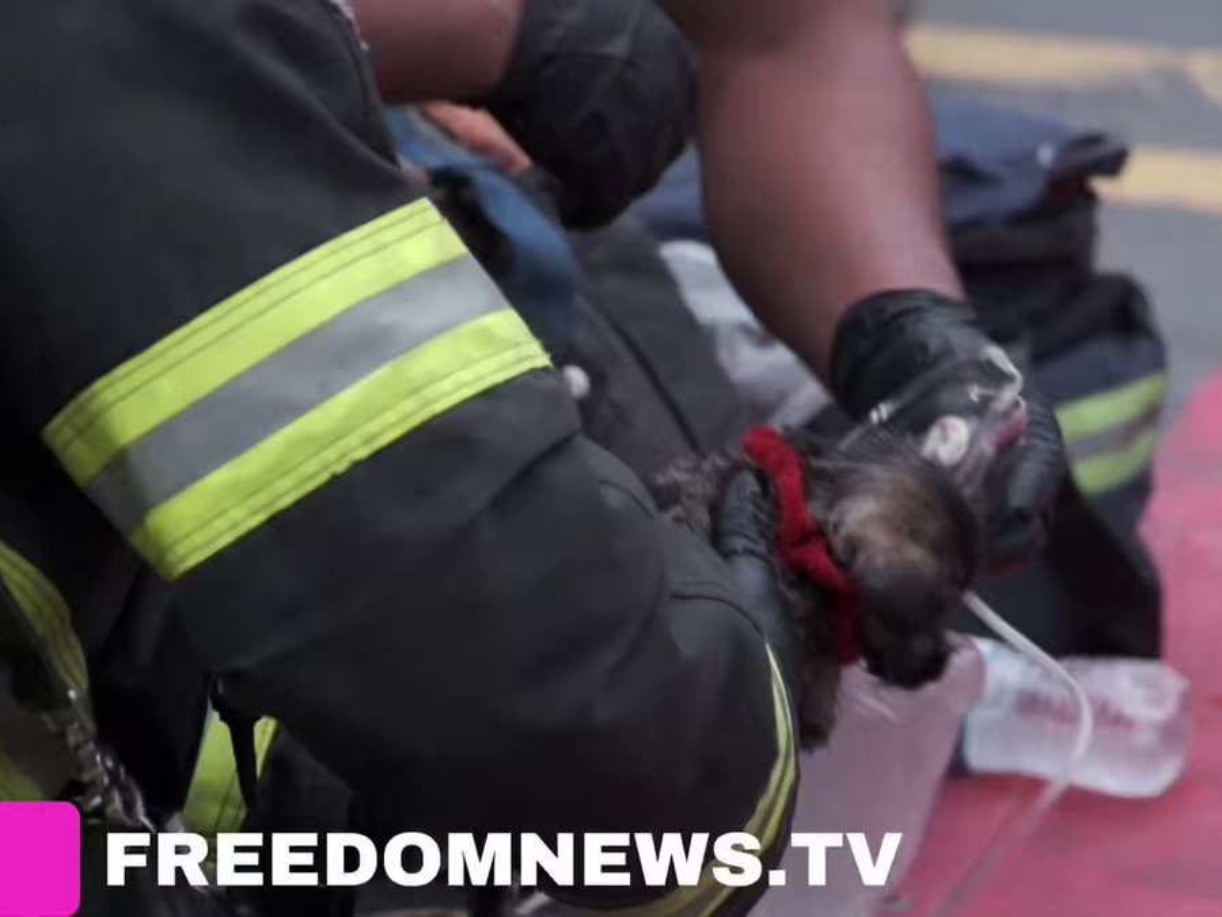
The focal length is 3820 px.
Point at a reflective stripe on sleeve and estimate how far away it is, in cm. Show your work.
Location: (292, 387)
Edges: (91, 495), (488, 279)
Span in the image = sqrt((488 - 91)^2 + (495 - 279)^2) = 452 px
Actual span: about 17.1 cm
Distance from the camera = focal length * actual span / span in the image = 3820 * 17.1 / 452 = 144.5 cm
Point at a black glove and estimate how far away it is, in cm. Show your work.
Location: (957, 408)
Edges: (862, 303), (1048, 529)
Span in the image = sqrt((1048 - 862)^2 + (529 - 303)^2) = 293 px
Actual span: about 14.9 cm
Distance from the camera = focal length * actual span / span in the image = 3820 * 14.9 / 293 = 194.3 cm
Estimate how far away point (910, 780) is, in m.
2.06
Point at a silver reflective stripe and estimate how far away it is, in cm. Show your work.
Location: (291, 387)
Edges: (95, 501), (482, 269)
Span in the image = sqrt((482 - 95)^2 + (501 - 269)^2) = 451 px
Actual span: about 17.2 cm
Distance from the camera = focal length * actual span / span in the image = 3820 * 17.2 / 451 = 145.7 cm
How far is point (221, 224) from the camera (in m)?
1.44
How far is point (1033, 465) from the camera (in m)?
1.96
